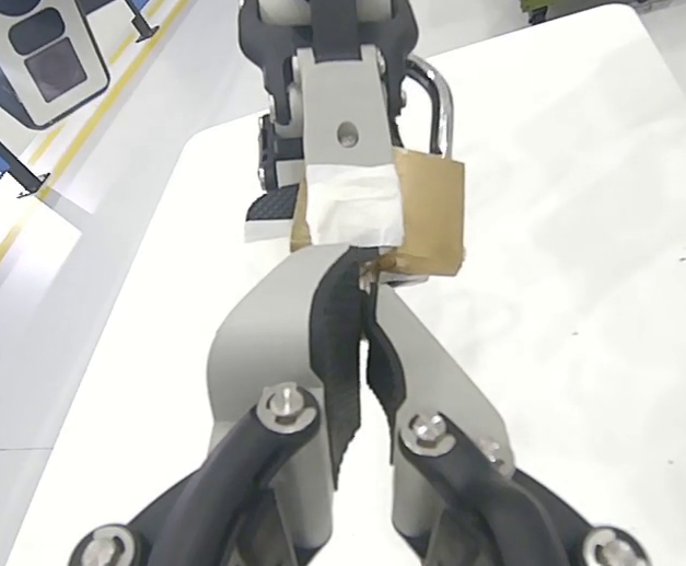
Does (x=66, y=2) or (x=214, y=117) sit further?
(x=214, y=117)

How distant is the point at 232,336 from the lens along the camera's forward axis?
87 millimetres

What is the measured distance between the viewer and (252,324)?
8.8cm

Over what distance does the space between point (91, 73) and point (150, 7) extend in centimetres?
387.2

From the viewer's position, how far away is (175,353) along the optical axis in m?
0.490

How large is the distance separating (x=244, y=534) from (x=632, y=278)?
361mm

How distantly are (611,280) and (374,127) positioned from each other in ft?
0.991

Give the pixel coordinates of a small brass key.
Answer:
(372, 272)

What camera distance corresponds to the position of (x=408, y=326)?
0.365 ft

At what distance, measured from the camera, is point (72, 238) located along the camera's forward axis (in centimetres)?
204.4

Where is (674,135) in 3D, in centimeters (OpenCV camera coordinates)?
(27.9, -12.5, 42.0)

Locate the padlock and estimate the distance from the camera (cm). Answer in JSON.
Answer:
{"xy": [433, 201], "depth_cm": 13.4}

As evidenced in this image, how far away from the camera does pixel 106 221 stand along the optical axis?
80.32 inches

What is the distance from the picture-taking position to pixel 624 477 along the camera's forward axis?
0.921ft

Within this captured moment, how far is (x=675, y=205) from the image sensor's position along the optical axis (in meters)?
0.377

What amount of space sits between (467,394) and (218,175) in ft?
2.019

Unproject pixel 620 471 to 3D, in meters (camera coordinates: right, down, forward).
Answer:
(0.158, 0.107, 0.284)

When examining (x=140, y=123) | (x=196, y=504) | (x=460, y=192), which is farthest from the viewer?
(x=140, y=123)
